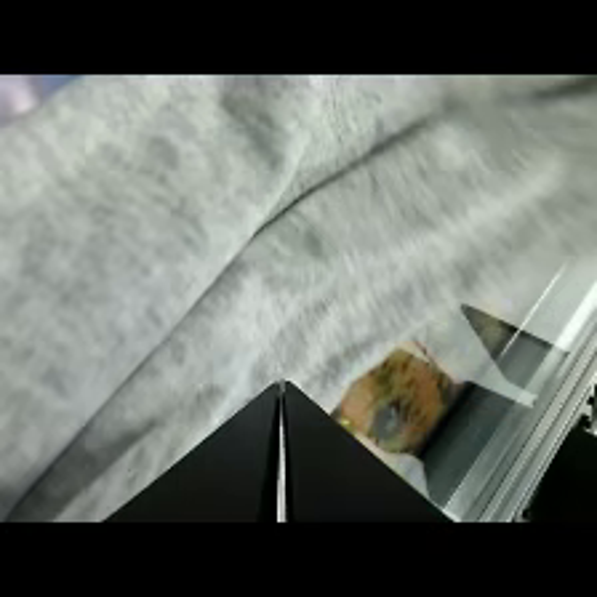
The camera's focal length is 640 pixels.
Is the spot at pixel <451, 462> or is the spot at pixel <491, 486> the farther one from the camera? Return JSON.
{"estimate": "spot at pixel <491, 486>"}

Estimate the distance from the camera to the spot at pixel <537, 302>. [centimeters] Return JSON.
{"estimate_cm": 46.7}

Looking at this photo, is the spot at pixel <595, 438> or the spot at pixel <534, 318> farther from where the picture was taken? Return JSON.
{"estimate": "spot at pixel <595, 438>"}

